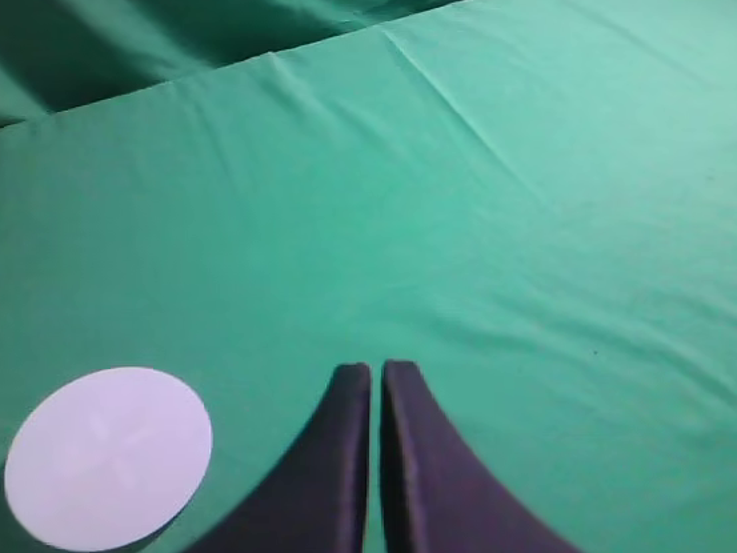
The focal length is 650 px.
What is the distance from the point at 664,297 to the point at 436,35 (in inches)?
15.68

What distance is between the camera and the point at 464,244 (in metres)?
0.51

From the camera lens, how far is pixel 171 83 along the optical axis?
2.241 ft

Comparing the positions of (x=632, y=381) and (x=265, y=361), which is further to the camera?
(x=265, y=361)

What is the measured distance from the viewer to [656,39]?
2.213 feet

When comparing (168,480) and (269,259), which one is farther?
(269,259)

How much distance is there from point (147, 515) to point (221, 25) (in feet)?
1.68

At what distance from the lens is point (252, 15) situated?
0.70m

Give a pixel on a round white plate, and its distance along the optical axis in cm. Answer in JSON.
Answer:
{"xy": [108, 459], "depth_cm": 40.3}

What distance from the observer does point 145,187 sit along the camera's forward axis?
1.890ft

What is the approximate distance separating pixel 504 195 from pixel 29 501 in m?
0.39

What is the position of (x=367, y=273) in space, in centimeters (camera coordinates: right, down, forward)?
(-0.1, -0.2, 49.3)

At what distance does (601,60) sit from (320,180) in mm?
320

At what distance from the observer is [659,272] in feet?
1.56

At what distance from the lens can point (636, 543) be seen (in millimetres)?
360

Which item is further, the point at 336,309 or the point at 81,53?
the point at 81,53

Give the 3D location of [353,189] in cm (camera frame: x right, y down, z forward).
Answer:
(-1.3, -7.4, 55.6)

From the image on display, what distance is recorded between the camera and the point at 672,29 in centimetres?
68.4
